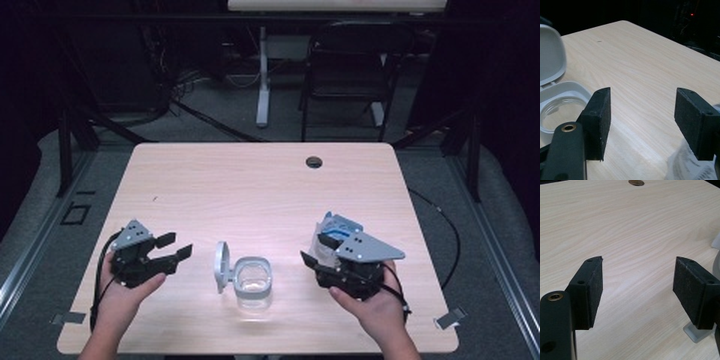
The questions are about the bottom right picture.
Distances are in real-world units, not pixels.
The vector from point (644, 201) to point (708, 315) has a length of 39.8 centimeters.
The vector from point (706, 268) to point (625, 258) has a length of 15.0 centimeters.
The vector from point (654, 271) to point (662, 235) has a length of 10.1 centimeters.
